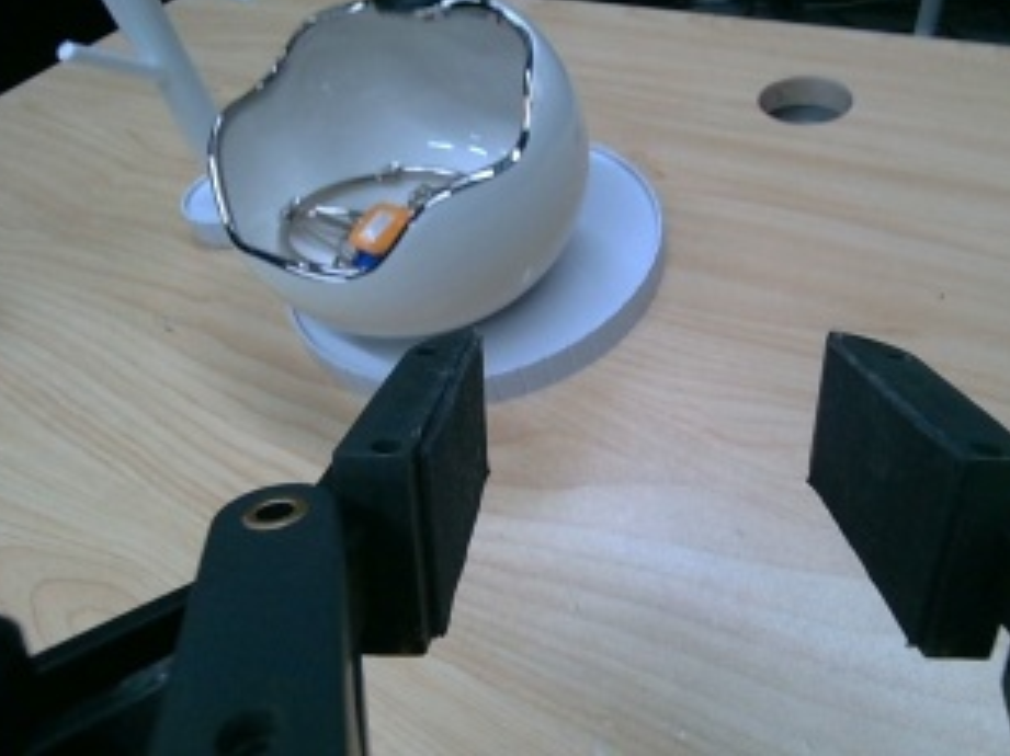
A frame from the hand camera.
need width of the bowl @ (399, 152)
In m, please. roughly 0.123 m
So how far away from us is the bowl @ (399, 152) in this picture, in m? It's roughly 0.316 m from the lens.
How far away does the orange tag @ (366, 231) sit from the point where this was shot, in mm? Its depth is about 286 mm.
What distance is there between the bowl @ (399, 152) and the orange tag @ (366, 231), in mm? They're about 51 mm apart.
